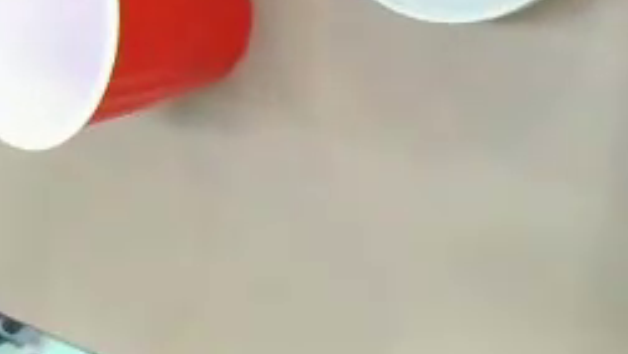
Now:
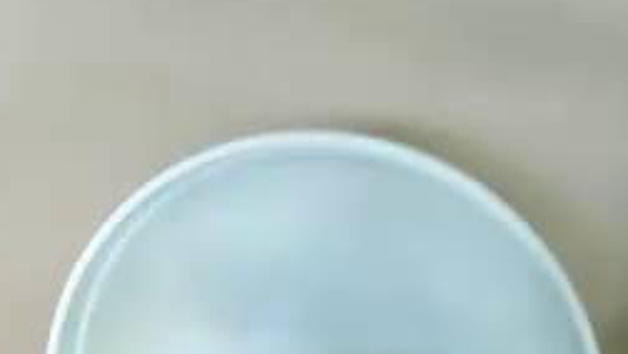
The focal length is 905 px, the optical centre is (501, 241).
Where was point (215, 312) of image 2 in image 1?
out of view
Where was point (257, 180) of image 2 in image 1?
out of view
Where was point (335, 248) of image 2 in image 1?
out of view
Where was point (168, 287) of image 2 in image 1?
out of view
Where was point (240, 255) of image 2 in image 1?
out of view
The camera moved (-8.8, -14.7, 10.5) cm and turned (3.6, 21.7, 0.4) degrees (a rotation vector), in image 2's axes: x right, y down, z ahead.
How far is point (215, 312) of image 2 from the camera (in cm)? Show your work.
In image 1: out of view, so can't triangulate
Depth ≈ 21.2 cm
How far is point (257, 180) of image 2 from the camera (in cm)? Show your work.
In image 1: out of view, so can't triangulate
Depth ≈ 18.3 cm
